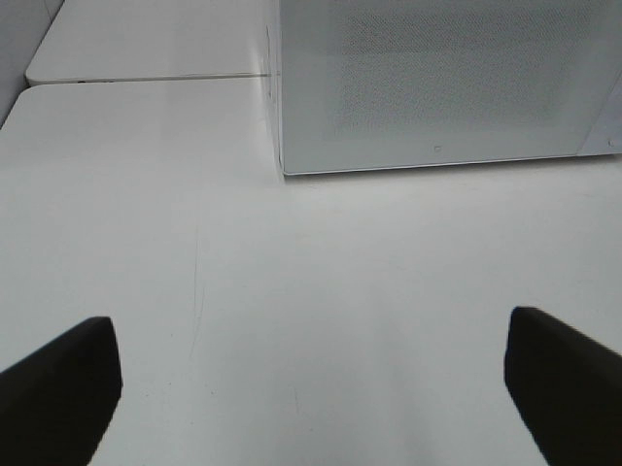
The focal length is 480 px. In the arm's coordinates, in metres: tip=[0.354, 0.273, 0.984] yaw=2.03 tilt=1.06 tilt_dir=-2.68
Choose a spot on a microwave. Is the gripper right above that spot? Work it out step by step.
Microwave: pixel (437, 78)
Spot straight below the gripper: below the picture
Error right in the picture ≈ 0.120 m
Error up in the picture ≈ 0.319 m
Picture right, in the arm's axes = (cos(yaw), sin(yaw)) = (cos(2.03), sin(2.03)) = (-0.443, 0.896)
Picture up, in the arm's axes = (-sin(yaw), cos(yaw)) = (-0.896, -0.443)
Move = error right × picture right + error up × picture up = 0.120 × (-0.443, 0.896) + 0.319 × (-0.896, -0.443) = (-0.339, -0.034) m
New position = tip + move = (0.354, 0.273) + (-0.339, -0.034) = (0.015, 0.239) m
Distance to move = √((-0.339)² + (-0.034)²) = 0.341 m
Lined up (within 0.02 m)? 0.341 ≥ 0.02, so no
